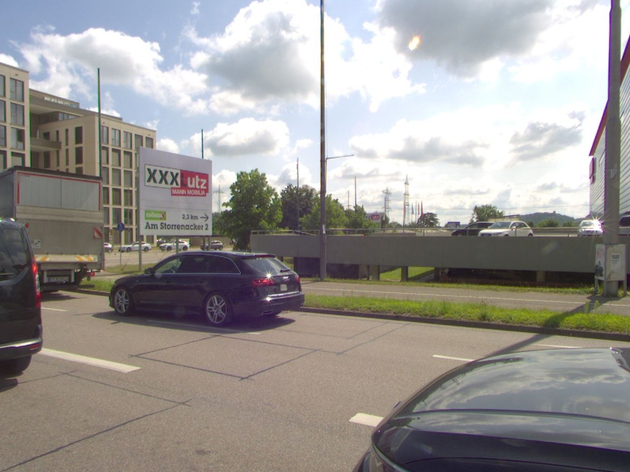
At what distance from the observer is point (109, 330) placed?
325 inches

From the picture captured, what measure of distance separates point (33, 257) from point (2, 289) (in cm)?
54

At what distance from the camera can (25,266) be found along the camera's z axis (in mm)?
5042

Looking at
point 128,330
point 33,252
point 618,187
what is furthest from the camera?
point 618,187

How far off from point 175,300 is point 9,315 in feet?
15.2

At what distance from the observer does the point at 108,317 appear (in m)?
9.93

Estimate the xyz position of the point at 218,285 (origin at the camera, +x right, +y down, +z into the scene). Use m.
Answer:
(-1.90, 0.92, 8.82)

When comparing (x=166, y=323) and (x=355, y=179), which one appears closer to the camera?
(x=166, y=323)

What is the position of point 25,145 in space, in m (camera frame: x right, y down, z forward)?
(-44.71, -13.37, 69.19)

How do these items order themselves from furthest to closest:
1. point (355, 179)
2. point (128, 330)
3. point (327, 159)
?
point (355, 179) > point (327, 159) > point (128, 330)

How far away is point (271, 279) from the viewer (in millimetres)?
8748

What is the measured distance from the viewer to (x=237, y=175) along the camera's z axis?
3983cm

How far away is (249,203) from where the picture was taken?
38239 millimetres

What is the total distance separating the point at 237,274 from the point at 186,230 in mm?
17082

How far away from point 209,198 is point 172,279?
1754cm

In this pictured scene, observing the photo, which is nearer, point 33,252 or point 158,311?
point 33,252

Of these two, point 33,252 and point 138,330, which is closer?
point 33,252

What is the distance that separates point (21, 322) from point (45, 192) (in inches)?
390

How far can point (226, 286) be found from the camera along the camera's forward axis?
8637mm

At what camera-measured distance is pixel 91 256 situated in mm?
14329

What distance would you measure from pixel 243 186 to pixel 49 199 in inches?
979

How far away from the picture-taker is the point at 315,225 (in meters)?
51.8

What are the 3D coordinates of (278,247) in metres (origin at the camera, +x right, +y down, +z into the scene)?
(-2.30, 0.69, 28.48)
